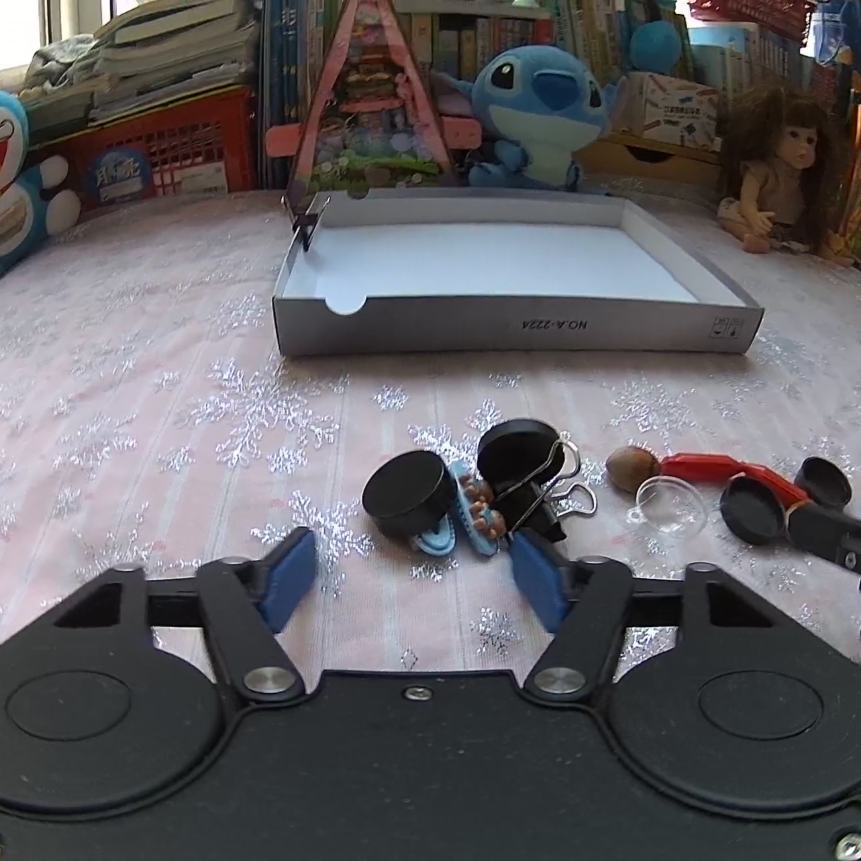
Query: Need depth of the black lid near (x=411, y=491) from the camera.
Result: Depth: 17.0 cm.
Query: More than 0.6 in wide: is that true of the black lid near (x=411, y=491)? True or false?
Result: True
